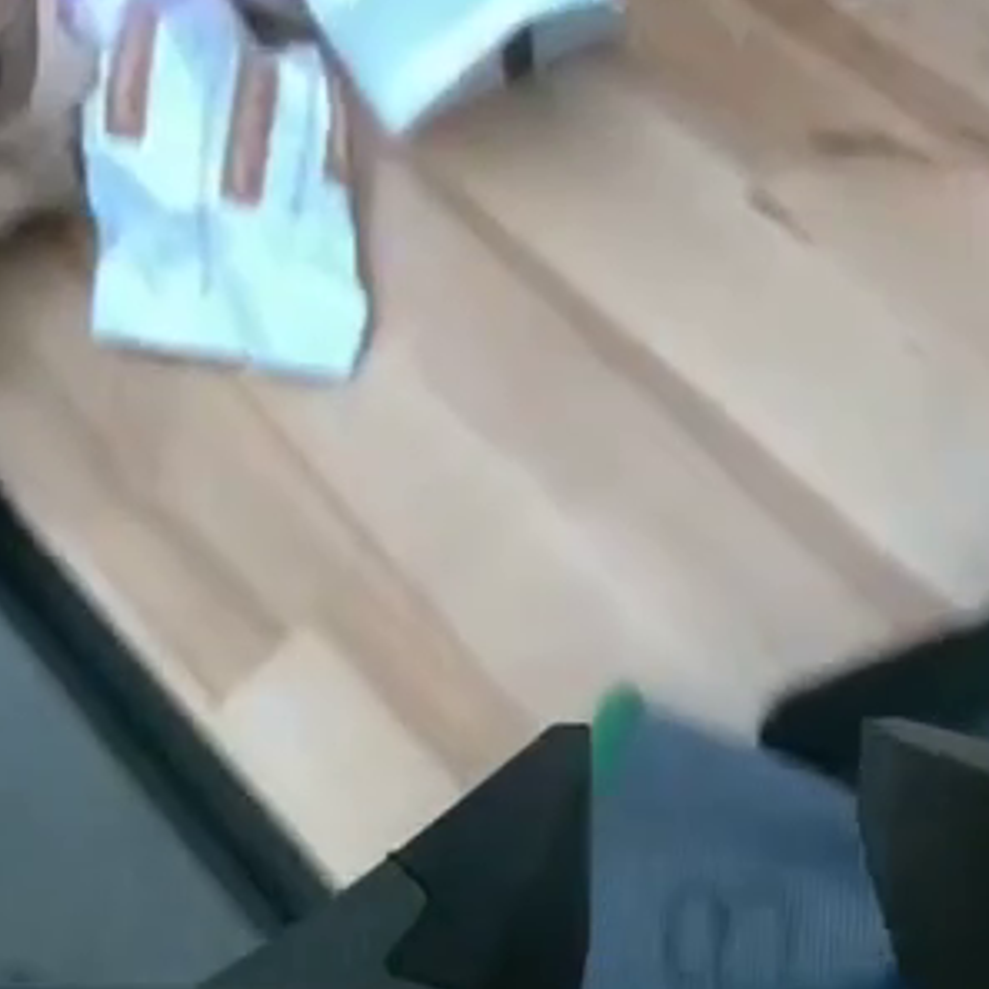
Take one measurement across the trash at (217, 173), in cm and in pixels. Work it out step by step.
Actual span ≈ 6.5 cm
Endpoints: (89, 184), (348, 163)
Apparent span = √((348 − 89)² + (184 − 163)²) = 260 px
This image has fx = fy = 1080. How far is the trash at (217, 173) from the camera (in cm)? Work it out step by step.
Distance = focal length × actual span ÷ apparent span = 1080 × 6.5 ÷ 260 = 27.0 cm
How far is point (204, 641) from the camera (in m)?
0.264
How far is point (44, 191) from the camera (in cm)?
28.5
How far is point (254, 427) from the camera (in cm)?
27.6
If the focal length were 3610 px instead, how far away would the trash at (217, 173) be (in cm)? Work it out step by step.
Distance = focal length × actual span ÷ apparent span = 3610 × 6.5 ÷ 260 = 90.2 cm
